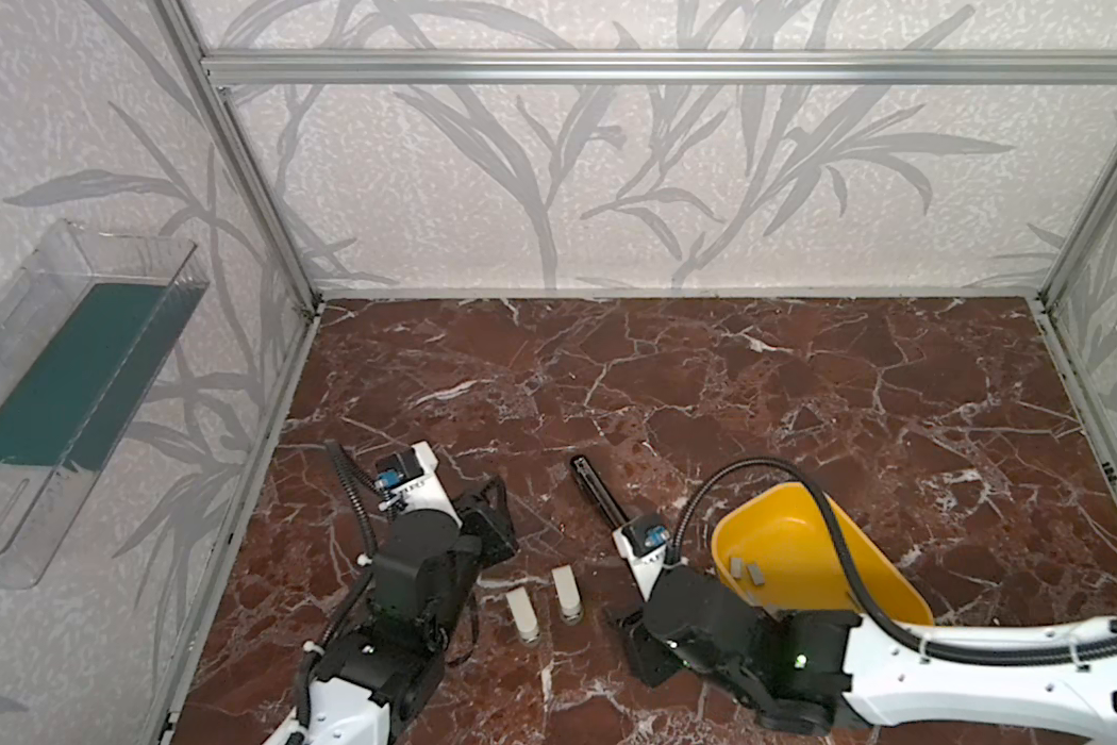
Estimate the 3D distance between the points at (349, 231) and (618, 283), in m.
0.42
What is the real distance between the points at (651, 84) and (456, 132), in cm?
27.0
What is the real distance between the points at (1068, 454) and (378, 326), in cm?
100.9
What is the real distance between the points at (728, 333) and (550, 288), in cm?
30.4
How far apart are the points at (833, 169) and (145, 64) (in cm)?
86.5
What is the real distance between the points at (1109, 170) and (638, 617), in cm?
90.4
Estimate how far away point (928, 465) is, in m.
1.05
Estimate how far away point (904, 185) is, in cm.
113.5
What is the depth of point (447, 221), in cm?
117.2
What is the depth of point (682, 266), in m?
1.25
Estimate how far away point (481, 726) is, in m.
0.84
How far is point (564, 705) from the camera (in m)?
0.85
